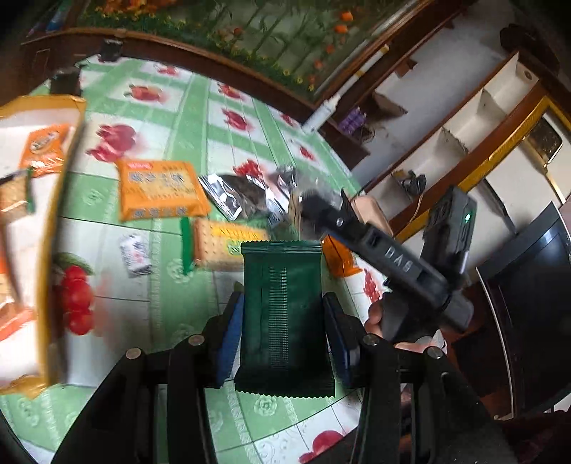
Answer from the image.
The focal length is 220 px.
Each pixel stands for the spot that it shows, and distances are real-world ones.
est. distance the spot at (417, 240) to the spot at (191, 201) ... 138.7 cm
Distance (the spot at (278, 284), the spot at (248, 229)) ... 12.4 cm
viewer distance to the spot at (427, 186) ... 127.0 cm
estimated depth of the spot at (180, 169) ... 21.9 cm
